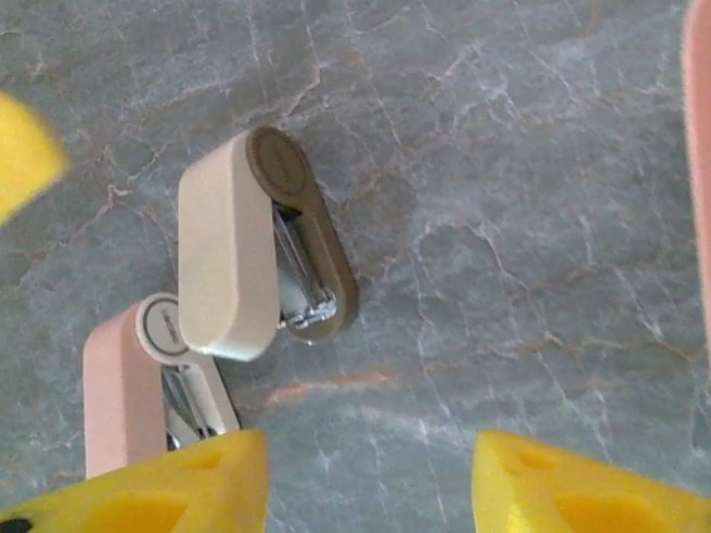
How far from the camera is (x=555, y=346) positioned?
6.03 inches

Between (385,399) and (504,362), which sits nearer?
(504,362)

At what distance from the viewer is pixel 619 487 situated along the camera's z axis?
2.82 inches

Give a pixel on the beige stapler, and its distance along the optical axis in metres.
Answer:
(244, 244), 0.151 metres

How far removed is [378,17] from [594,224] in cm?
8.3

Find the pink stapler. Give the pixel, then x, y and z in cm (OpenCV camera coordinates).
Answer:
(125, 401), at (-7.2, 4.2, 18.5)

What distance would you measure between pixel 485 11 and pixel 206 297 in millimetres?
104

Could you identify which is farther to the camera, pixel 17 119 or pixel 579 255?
pixel 579 255

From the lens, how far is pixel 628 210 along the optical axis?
0.456 feet

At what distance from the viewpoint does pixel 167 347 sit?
0.200 metres

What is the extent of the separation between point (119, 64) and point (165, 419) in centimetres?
13.2

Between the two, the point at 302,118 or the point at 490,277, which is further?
the point at 302,118

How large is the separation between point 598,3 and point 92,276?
21.1 centimetres

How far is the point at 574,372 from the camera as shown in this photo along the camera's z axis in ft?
0.497

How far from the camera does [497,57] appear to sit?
149mm

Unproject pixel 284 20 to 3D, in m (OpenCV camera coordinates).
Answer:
(-0.022, -0.077, 0.179)

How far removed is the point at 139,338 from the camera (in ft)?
0.639

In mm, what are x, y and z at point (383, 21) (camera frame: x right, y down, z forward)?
(8, -70, 163)

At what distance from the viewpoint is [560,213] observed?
5.79 inches
